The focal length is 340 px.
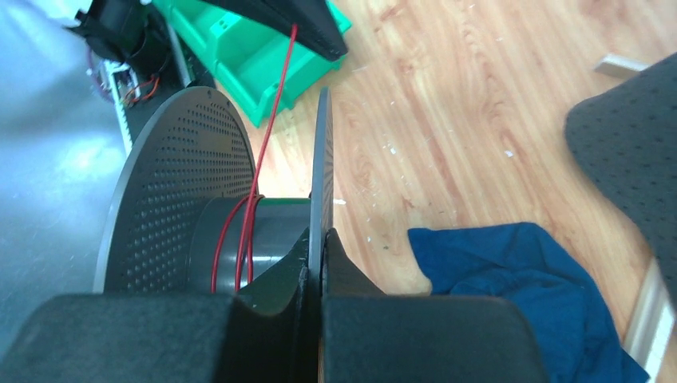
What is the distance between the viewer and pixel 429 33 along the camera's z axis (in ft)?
1.625

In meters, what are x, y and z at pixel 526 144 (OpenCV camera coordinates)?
(0.255, -0.059, 0.455)

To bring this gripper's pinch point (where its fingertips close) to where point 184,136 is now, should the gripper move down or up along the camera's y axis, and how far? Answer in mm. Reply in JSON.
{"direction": "up", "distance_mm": 42}

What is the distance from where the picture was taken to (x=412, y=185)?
46.8 cm

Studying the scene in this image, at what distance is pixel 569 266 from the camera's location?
1.284 ft

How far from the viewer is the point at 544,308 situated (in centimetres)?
36.7

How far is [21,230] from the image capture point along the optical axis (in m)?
0.537

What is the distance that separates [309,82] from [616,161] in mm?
377

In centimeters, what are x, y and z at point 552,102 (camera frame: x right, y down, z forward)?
(29.2, -11.7, 45.8)

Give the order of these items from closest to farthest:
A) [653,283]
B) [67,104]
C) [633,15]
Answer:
[653,283]
[633,15]
[67,104]

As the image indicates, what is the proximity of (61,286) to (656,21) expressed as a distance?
921 mm

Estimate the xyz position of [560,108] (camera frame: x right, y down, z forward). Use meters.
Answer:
(0.302, -0.109, 0.456)

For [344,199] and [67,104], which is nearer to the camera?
[344,199]

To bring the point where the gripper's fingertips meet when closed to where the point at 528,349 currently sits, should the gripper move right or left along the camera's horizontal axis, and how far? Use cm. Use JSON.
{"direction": "right", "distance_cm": 2.3}

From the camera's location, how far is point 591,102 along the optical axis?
36.7 centimetres

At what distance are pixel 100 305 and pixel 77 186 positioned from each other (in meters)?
0.631

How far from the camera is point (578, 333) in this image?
1.151 feet

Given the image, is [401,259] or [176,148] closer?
[176,148]

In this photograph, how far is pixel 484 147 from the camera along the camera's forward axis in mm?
462

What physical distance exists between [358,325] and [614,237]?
52.6cm

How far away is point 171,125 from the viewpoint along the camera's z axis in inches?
5.39

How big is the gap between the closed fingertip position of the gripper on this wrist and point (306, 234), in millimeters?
19

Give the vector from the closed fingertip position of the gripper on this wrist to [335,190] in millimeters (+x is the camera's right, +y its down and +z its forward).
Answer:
(7, -18, 332)

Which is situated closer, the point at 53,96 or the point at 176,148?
the point at 176,148

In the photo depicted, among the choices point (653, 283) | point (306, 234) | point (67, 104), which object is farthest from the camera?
point (67, 104)

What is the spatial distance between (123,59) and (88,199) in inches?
8.97

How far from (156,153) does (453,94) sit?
1.431 ft
